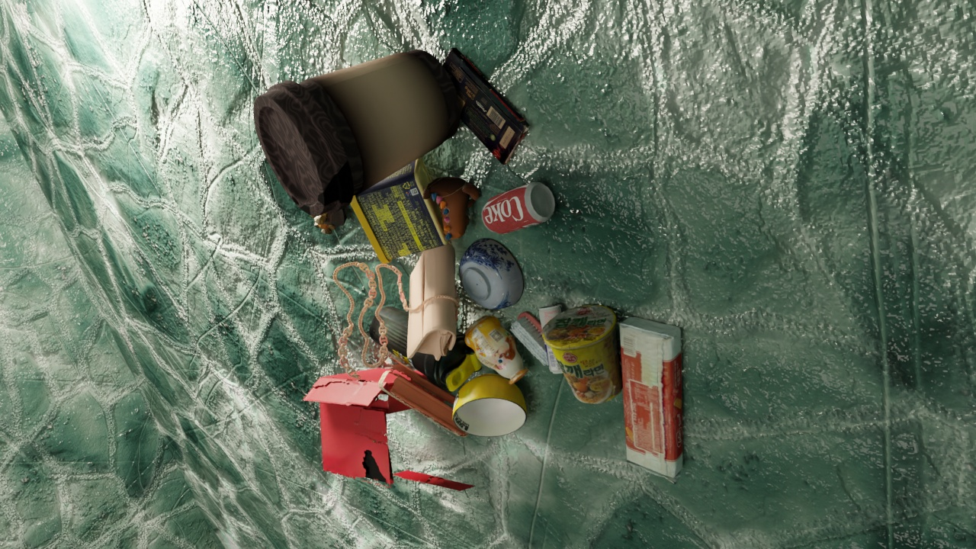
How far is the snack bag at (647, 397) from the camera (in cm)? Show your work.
Endpoints: (649, 320), (657, 473)
Actual span ≈ 20.2 cm
Apparent span = √((657 − 649)² + (473 − 320)²) = 153 px
Focal length ≈ 700 px
Distance from the camera = focal length × actual span / apparent span = 700 × 20.2 / 153 = 92.4 cm
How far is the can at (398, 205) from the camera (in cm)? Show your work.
Endpoints: (401, 168), (441, 246)
Actual span ≈ 12.8 cm
Apparent span = √((441 − 401)² + (246 − 168)²) = 88 px
Distance from the camera = focal length × actual span / apparent span = 700 × 12.8 / 88 = 101.8 cm
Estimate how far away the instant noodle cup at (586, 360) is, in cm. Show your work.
Endpoints: (585, 304), (585, 403)
Actual span ≈ 13.1 cm
Apparent span = 403 − 304 = 99 px
Distance from the camera = focal length × actual span / apparent span = 700 × 13.1 / 99 = 92.6 cm
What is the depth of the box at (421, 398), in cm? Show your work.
Endpoints: (376, 380), (465, 432)
Actual span ≈ 17.1 cm
Apparent span = √((465 − 376)² + (432 − 380)²) = 103 px
Distance from the camera = focal length × actual span / apparent span = 700 × 17.1 / 103 = 116.2 cm
